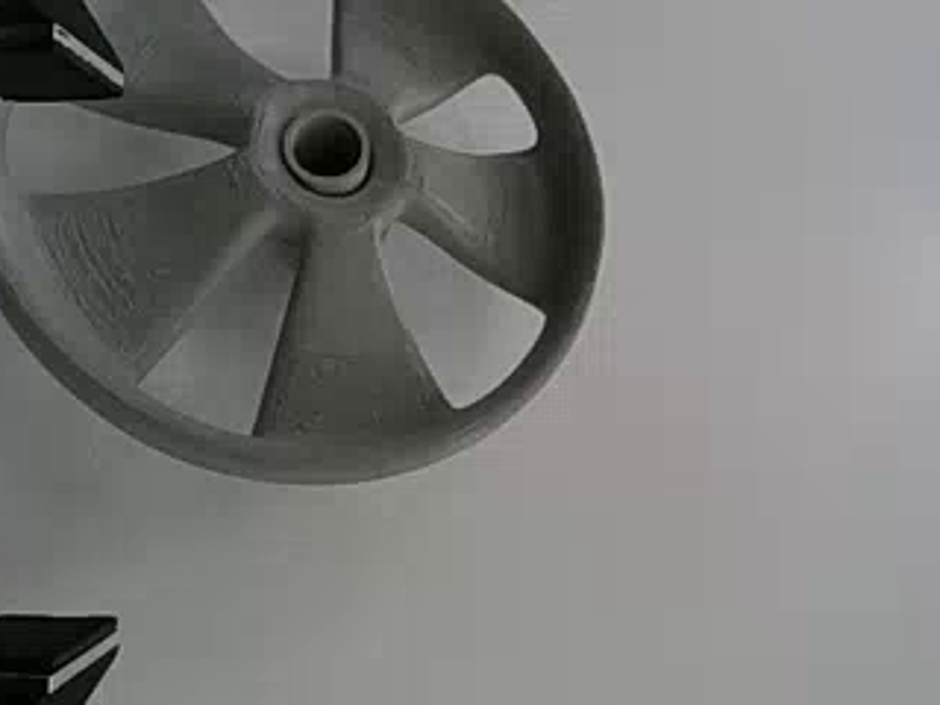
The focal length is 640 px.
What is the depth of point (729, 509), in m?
0.392
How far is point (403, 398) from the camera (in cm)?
29.1
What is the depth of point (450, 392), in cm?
37.9
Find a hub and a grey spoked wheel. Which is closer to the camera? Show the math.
Hub: at (324, 145), depth ~ 29.2 cm
Grey spoked wheel: at (104, 262), depth ~ 26.0 cm
Depths: 26.0 < 29.2
Answer: grey spoked wheel
